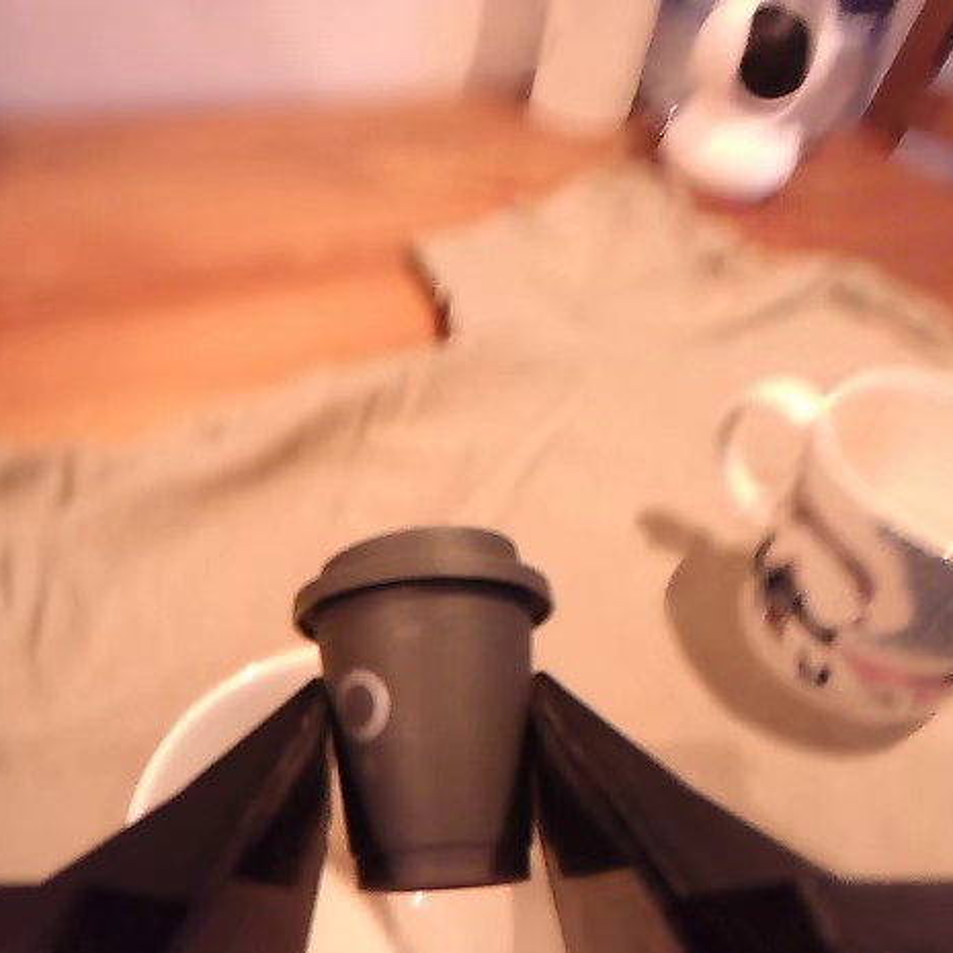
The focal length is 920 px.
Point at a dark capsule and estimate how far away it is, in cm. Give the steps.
Pixel: (425, 708)
Edge pixels: (423, 527), (423, 890)
Apparent size = 890 - 527 = 363 px
Physical size ≈ 4.3 cm
Depth = focal length * physical size / apparent size = 920 * 4.3 / 363 = 10.9 cm
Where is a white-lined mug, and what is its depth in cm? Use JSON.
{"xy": [880, 554], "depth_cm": 24.4}
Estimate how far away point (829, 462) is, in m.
0.253
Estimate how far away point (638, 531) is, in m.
0.334
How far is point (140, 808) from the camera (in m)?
0.157
